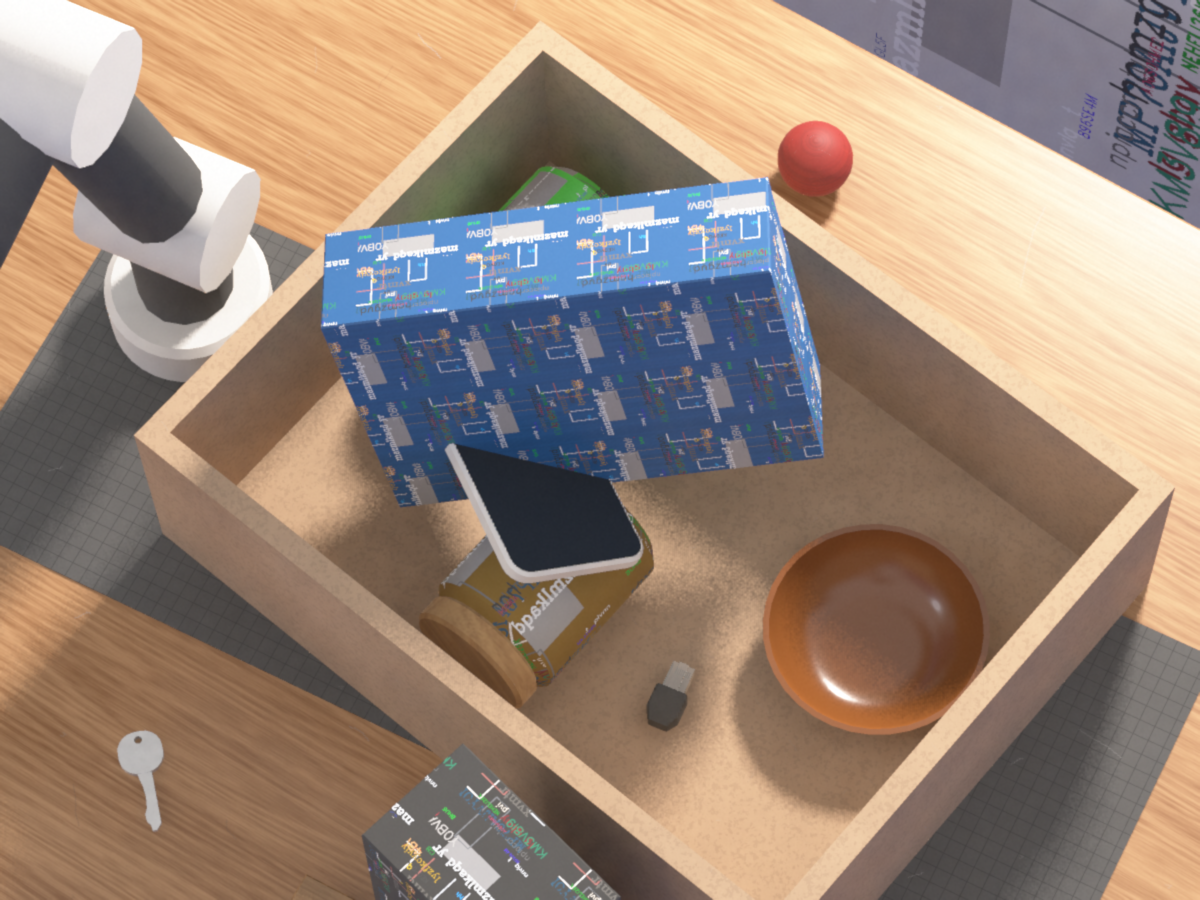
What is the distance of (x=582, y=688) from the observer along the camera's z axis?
6.690 feet

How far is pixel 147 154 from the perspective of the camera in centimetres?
188.8

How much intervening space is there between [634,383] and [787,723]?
208 millimetres

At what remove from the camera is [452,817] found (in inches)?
72.80

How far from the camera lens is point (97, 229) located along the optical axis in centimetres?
200.8

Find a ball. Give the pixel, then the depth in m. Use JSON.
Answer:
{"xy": [815, 158], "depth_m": 2.122}

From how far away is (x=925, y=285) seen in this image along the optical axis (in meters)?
2.133

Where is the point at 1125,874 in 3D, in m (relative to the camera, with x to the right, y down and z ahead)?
(0.257, 0.207, 1.998)

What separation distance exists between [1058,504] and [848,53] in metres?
0.302

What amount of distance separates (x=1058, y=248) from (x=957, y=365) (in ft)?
0.576

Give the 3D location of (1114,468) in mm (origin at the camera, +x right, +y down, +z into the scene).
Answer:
(246, 9, 1956)

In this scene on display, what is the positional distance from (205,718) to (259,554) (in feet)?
0.362

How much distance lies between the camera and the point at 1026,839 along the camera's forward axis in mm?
2006

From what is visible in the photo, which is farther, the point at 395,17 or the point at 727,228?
the point at 395,17

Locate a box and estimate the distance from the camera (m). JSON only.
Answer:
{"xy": [578, 338], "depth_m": 1.903}

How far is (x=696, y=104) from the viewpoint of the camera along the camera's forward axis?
217.9cm

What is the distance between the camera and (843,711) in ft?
6.631

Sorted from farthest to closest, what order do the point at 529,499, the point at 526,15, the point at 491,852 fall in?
the point at 526,15, the point at 529,499, the point at 491,852

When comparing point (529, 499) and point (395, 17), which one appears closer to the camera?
point (529, 499)
